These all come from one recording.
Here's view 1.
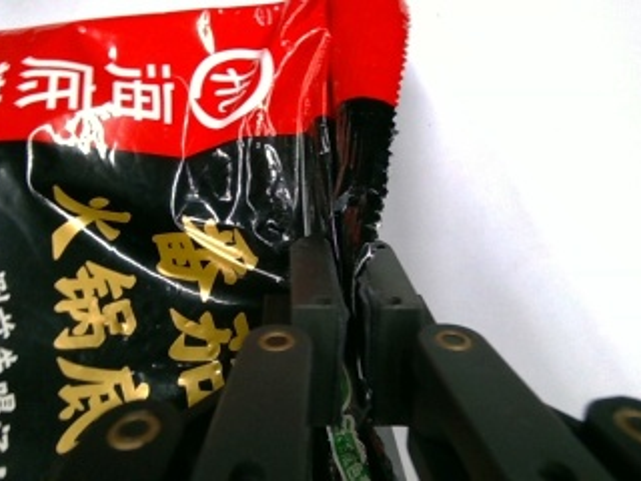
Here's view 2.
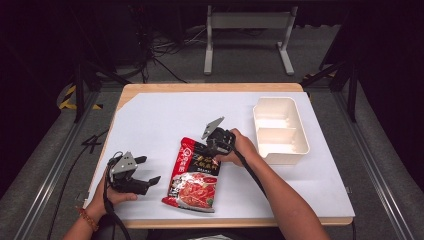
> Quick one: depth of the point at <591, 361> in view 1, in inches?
5.4in.
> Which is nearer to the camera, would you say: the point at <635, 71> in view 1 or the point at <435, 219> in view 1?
The point at <435, 219> in view 1, by the look of it.
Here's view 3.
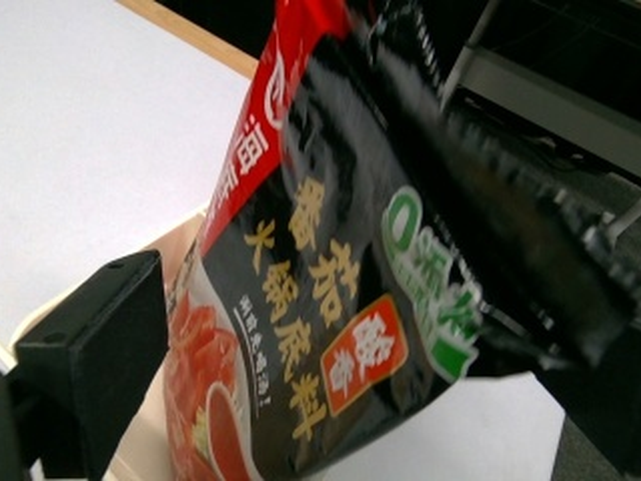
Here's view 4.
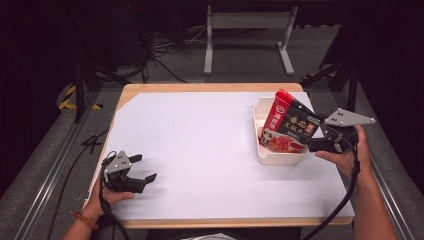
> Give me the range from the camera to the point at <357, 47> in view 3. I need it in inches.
Maybe 4.1in.
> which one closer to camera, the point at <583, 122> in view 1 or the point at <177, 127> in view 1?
Closer: the point at <177, 127> in view 1
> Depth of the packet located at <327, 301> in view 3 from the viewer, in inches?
It's roughly 4.7in from the lens.
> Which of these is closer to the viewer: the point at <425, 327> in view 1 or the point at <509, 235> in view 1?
Should be the point at <425, 327> in view 1.
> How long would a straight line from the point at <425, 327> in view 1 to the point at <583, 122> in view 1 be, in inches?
5.1in or so.
